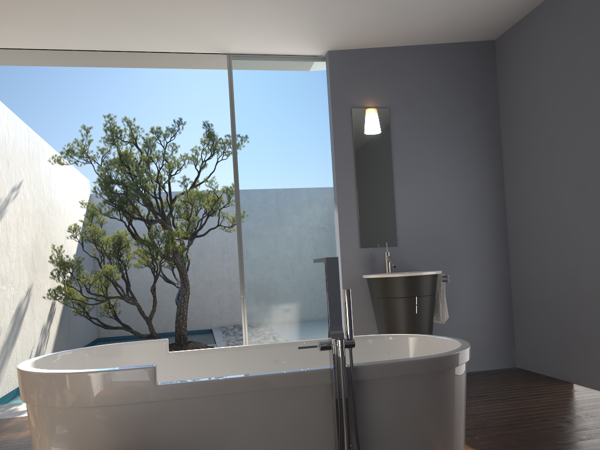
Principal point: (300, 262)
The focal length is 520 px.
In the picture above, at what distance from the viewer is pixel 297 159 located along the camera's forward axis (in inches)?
185

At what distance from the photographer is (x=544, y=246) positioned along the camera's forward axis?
4.45 m

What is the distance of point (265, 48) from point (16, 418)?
12.1 feet

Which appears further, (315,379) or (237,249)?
(237,249)

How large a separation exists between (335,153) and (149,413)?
3.21 meters

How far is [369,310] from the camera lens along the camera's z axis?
467 centimetres

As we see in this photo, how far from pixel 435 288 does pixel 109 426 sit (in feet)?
9.41

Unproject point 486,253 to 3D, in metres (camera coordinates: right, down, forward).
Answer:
(1.76, -0.09, 4.91)

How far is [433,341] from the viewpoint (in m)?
2.83

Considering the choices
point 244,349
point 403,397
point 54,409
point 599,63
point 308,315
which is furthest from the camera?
point 308,315

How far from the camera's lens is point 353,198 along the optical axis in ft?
15.3

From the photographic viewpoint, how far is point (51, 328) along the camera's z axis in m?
6.82

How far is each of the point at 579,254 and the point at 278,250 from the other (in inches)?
96.7

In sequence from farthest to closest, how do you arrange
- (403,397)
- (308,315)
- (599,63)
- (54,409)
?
(308,315)
(599,63)
(403,397)
(54,409)

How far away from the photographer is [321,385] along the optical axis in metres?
2.11

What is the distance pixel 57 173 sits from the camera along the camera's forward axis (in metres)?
7.54

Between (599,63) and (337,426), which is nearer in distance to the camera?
(337,426)

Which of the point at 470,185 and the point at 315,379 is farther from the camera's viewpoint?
the point at 470,185

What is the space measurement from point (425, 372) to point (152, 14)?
10.7 ft

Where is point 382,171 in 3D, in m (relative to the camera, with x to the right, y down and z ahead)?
(0.75, -0.83, 4.72)

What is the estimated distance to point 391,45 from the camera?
4767mm

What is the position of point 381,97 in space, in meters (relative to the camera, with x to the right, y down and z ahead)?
(0.75, -1.51, 4.75)

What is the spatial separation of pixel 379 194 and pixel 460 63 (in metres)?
1.52
